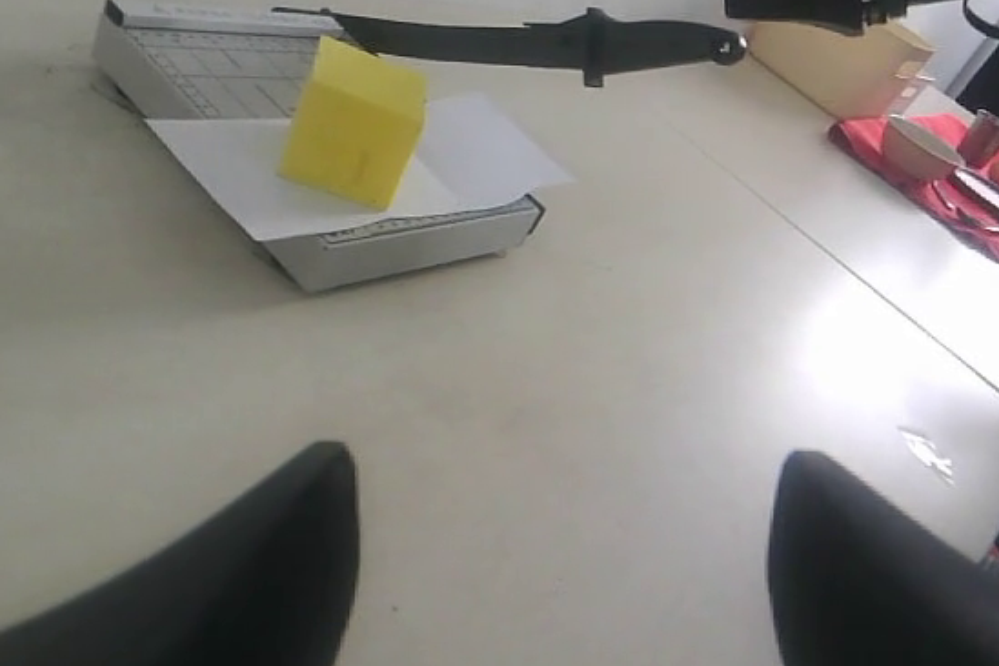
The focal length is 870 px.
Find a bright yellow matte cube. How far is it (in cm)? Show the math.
Position in the image: (357, 122)
Edge pixels: (334, 191), (380, 59)
Apparent span = √((380 - 334)² + (191 - 59)²) = 140 px
True span ≈ 7.8 cm
Depth = focal length × true span / apparent span = 870 × 7.8 / 140 = 48.5 cm
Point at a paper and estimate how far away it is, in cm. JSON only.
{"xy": [483, 168], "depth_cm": 57.2}
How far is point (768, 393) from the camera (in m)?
0.608
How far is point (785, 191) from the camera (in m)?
0.956
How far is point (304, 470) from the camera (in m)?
0.105
